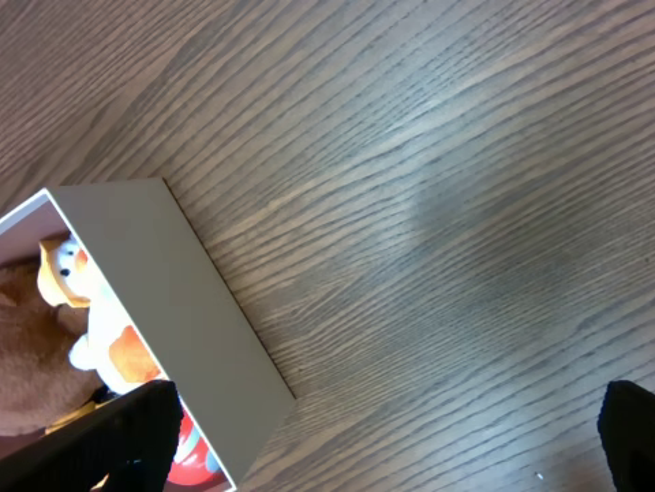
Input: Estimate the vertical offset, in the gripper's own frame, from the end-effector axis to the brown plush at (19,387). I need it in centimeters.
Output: 13.0 centimeters down
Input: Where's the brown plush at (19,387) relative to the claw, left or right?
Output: Left
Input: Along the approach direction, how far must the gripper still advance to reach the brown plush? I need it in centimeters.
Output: 14.5 centimeters
